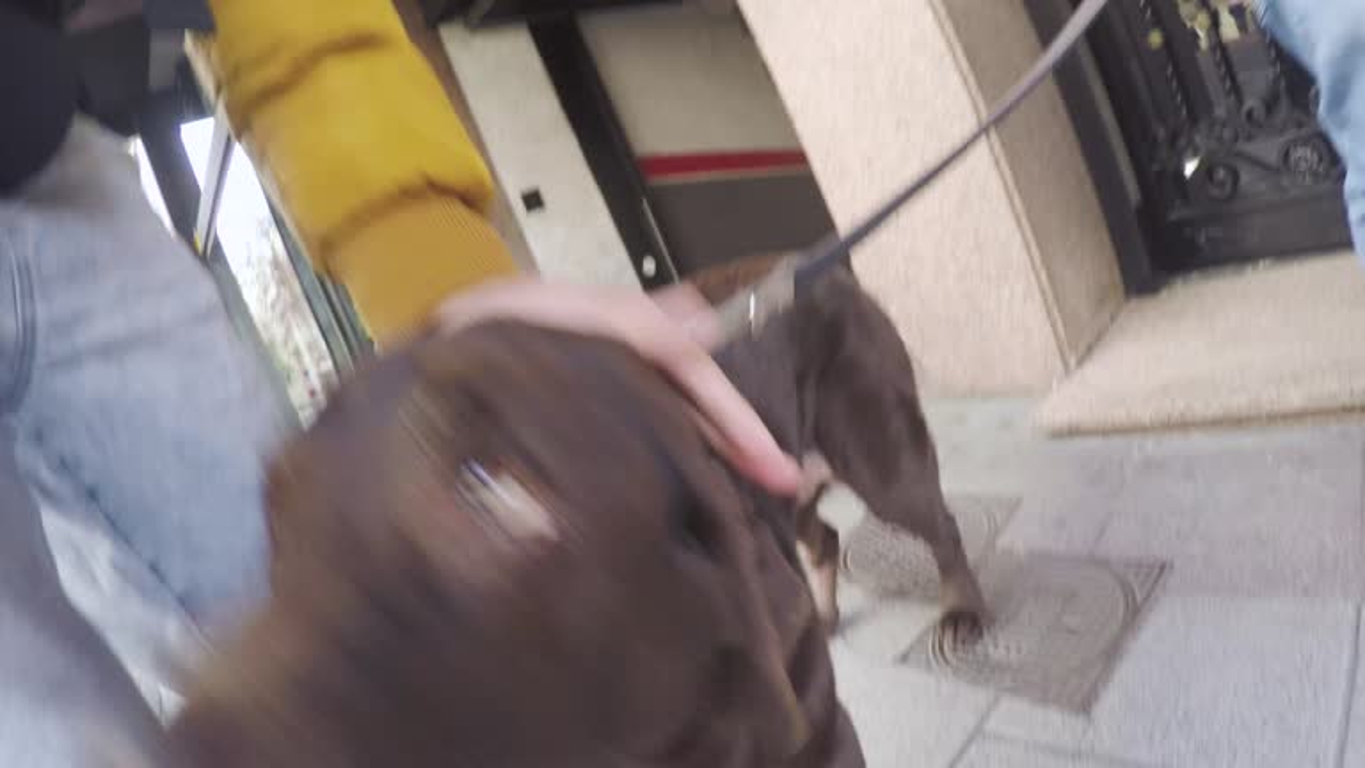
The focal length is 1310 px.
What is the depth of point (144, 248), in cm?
105.9
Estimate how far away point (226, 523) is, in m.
1.017
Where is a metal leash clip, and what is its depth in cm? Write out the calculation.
Pixel: (759, 301)
Edge pixels: (720, 336), (798, 265)
Size in pixels = sqrt((798 - 720)^2 + (336 - 265)^2) = 105 px
Physical size ≈ 8.9 cm
Distance from the camera = focal length * physical size / size in pixels = 1310 * 8.9 / 105 = 111.0 cm
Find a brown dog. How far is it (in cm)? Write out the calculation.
Pixel: (845, 424)
Edge pixels: (759, 256), (951, 619)
Size in pixels = sqrt((951 - 759)^2 + (619 - 256)^2) = 411 px
Physical size ≈ 49.3 cm
Distance from the camera = focal length * physical size / size in pixels = 1310 * 49.3 / 411 = 157.1 cm
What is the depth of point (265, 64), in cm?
113.4
